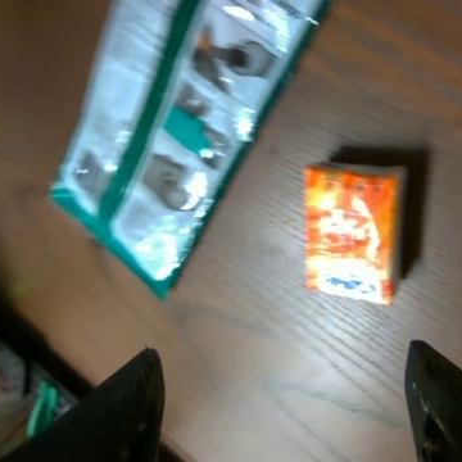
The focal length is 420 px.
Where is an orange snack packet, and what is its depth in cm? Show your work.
Location: (352, 193)
Opposite edges: (349, 296), (355, 166)
Apparent span = sqrt((355 - 349)^2 + (296 - 166)^2) = 130 px
Physical span: about 7.4 cm
Distance = focal length * physical span / apparent span = 420 * 7.4 / 130 = 23.9 cm
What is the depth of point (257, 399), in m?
0.334
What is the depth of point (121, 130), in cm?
30.8
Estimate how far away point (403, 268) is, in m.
0.247
